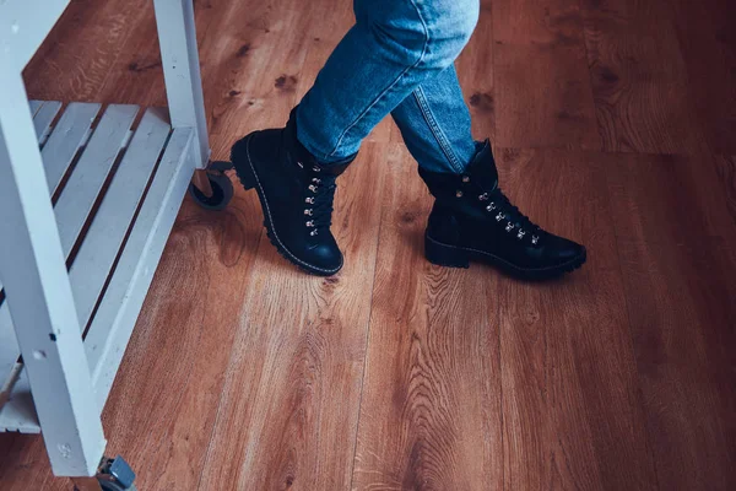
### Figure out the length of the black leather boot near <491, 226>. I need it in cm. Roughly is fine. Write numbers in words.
Thirty centimetres

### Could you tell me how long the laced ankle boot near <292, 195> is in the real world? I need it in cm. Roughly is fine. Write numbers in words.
Twenty-six centimetres

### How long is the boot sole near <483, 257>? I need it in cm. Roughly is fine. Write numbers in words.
Twenty-six centimetres

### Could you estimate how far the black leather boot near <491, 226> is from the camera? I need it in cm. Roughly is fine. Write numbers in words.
Two hundred eighteen centimetres

